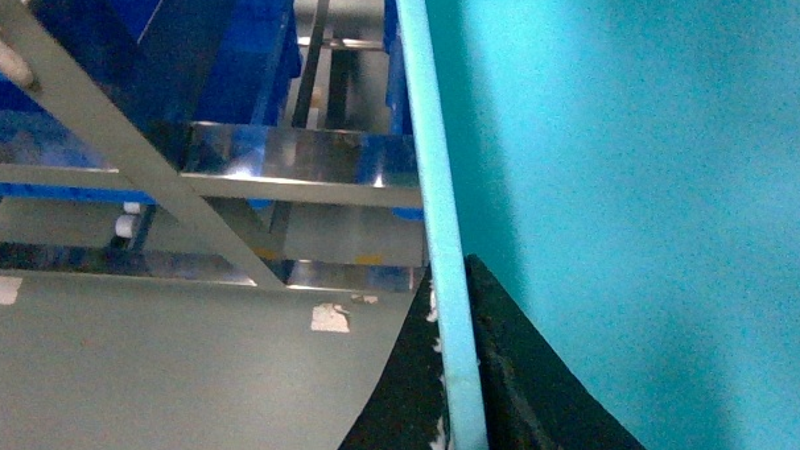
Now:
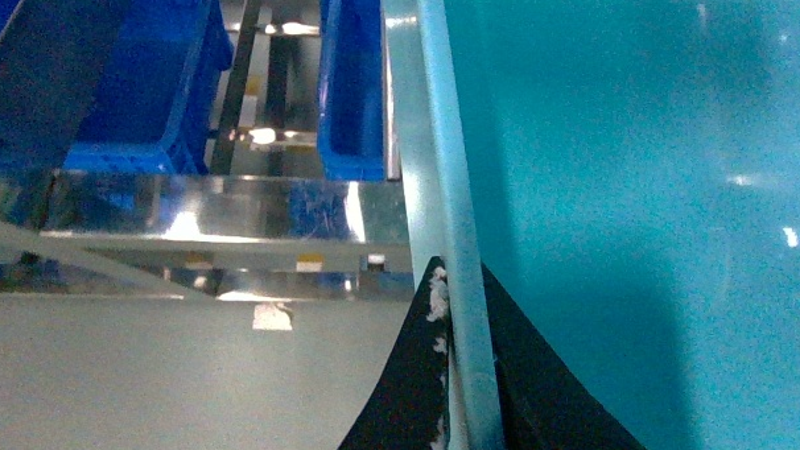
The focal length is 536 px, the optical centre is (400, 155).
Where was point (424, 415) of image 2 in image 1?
on the gripper
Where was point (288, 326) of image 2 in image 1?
[345, 328]
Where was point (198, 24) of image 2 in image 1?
[276, 33]
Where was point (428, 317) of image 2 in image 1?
on the gripper
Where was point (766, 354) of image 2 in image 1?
out of view
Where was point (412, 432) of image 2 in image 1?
on the gripper
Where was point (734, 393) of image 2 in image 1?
out of view
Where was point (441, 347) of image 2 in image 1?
on the gripper
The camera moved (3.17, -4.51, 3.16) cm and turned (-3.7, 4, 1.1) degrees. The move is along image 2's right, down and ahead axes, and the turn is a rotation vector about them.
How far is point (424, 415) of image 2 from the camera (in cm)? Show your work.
Match in image 1: it moves with the camera, so can't triangulate
Depth ≈ 6.3 cm
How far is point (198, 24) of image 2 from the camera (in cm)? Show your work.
Match in image 1: (276, 33)
Lens distortion: small
With the camera's turn undone = (276, 33) rotated by (3.7, -4, -1.1) degrees = (231, -4)
Disparity in x = 231 − 198 = 33 px
Pixels from centre = 231 − 400 = -169 px
Depth = (focal length × move right − pixels from centre × move ahead) / disparity = (536 × 3.17 − (-169) × 3.16) / 33 = (1699.12 − (-534.04)) / 33 = 2233.16 / 33 = 67.7 cm
